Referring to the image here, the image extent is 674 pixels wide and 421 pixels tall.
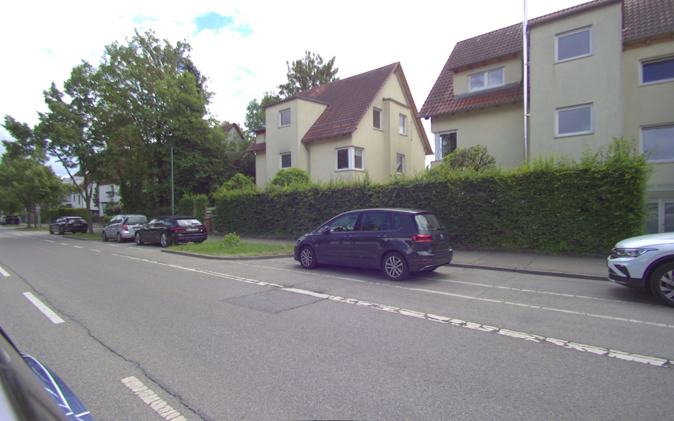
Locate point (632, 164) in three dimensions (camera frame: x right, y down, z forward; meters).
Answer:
(7.59, -1.11, 8.84)

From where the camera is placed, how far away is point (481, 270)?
8.64 metres

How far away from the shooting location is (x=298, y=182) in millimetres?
16602

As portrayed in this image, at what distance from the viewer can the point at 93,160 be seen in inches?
991

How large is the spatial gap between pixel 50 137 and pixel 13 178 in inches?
1137

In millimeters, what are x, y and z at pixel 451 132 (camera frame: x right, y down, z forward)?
(5853, -3672, 17126)

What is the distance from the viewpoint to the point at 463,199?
1160 cm

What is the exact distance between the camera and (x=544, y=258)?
31.3 feet

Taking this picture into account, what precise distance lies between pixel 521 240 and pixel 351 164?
15.3 m

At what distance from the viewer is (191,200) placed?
23710 millimetres

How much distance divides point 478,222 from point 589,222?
9.53ft

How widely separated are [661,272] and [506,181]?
5.73m

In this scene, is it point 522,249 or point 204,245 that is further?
point 204,245

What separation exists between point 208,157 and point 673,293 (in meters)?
27.7

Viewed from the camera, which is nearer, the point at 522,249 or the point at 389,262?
the point at 389,262

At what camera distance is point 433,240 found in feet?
24.4

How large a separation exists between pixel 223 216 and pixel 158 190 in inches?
344

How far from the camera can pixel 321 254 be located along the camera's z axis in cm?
896

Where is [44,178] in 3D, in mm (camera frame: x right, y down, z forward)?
(-32657, -3472, 39788)

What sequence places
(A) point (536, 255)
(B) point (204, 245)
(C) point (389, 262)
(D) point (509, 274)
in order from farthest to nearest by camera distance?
(B) point (204, 245)
(A) point (536, 255)
(D) point (509, 274)
(C) point (389, 262)

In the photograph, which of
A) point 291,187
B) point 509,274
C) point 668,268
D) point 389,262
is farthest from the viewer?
point 291,187

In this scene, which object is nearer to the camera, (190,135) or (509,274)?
(509,274)

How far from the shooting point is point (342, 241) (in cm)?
844
